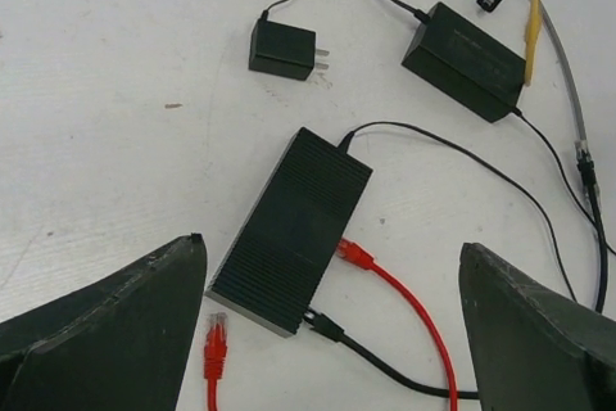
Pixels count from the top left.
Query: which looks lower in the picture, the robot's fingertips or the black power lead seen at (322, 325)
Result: In the picture, the black power lead seen at (322, 325) appears lower than the robot's fingertips.
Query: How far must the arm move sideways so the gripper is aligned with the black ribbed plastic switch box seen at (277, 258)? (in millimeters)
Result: Measured sideways from the fingers, the position of the black ribbed plastic switch box seen at (277, 258) is 45 millimeters left.
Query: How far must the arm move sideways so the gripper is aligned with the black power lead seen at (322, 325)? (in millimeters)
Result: Measured sideways from the fingers, the position of the black power lead seen at (322, 325) is 14 millimeters left.
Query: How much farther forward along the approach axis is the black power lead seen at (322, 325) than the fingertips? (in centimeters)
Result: The black power lead seen at (322, 325) lies ahead of the gripper tips, along the gripper axis, by 9.3 centimeters.
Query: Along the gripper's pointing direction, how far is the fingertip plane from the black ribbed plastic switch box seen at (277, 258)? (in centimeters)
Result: The gripper's remaining advance to be level with the black ribbed plastic switch box seen at (277, 258) is 12.4 centimeters.
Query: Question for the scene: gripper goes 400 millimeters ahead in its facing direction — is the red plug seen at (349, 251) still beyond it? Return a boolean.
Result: False
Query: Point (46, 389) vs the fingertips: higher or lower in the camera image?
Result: Point (46, 389) is lower in the camera image.
